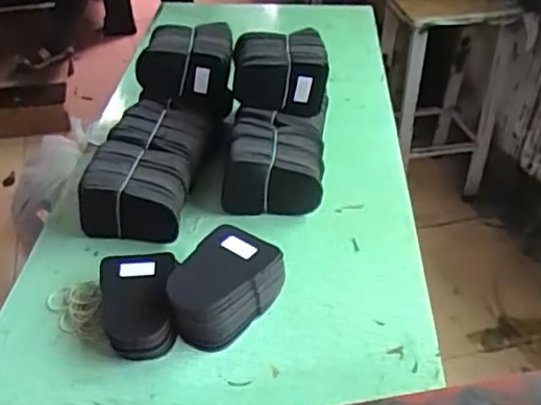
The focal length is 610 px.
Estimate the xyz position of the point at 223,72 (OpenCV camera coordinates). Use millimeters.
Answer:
(-73, -201, 950)

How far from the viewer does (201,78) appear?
93.4cm

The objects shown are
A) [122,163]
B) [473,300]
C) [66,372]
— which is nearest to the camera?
[66,372]

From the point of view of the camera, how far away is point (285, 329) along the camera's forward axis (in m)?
0.72

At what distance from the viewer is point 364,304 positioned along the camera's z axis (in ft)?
2.49

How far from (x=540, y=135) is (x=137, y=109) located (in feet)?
4.61

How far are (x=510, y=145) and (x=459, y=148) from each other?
27.1 centimetres

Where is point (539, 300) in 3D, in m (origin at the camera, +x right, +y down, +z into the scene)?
(0.742, 0.271, 1.730)

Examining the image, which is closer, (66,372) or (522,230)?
(66,372)

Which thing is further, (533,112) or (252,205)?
(533,112)

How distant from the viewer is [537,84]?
190.8 centimetres

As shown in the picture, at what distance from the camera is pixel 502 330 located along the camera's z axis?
166.7cm

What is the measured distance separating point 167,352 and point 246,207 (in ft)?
0.86

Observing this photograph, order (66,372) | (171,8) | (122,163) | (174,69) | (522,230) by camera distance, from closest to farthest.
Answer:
(66,372) < (122,163) < (174,69) < (171,8) < (522,230)

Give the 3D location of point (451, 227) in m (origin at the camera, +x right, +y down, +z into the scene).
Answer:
(0.573, 0.080, 1.973)

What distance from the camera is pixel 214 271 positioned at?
704mm

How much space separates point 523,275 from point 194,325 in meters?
1.38

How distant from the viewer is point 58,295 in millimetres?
747

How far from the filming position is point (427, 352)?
0.70 meters

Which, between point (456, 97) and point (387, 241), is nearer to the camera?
point (387, 241)

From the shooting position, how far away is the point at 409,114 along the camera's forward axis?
1964 millimetres

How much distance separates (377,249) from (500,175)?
51.37 inches

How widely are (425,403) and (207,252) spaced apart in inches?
11.87
